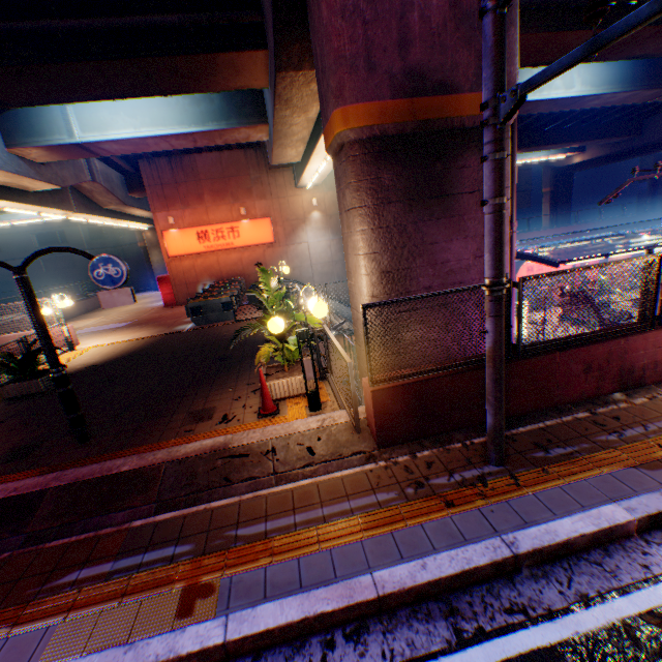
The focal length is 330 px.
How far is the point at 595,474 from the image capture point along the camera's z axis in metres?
4.00

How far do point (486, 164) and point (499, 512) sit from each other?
3.75 metres

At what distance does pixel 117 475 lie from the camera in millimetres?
4930

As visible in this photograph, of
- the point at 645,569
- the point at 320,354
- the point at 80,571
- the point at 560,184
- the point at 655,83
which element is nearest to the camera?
the point at 645,569

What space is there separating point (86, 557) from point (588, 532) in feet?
18.0

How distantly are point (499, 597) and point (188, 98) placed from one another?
16.6 m

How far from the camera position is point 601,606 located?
288cm

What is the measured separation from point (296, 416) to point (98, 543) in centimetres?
310

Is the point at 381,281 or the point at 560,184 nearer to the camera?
the point at 381,281

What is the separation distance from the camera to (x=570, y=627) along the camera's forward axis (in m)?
2.77

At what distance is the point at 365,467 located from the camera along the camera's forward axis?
184 inches

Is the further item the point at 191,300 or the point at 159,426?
the point at 191,300

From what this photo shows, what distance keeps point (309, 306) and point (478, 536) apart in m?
3.92

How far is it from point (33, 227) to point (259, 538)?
52.7 metres

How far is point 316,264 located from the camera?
22.8m

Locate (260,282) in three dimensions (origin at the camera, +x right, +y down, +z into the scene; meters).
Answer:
(-2.14, -1.46, 10.02)

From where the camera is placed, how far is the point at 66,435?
643cm

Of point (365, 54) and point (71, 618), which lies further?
point (365, 54)

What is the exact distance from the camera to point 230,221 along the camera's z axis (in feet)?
69.5

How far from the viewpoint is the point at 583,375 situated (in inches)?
209

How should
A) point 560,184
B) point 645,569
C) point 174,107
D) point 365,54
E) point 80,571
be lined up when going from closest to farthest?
point 645,569 < point 80,571 < point 365,54 < point 174,107 < point 560,184

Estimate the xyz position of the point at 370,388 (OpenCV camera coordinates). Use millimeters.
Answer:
(573, 826, 4762)

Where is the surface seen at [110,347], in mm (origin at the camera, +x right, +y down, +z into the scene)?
(-8788, 638, 13172)
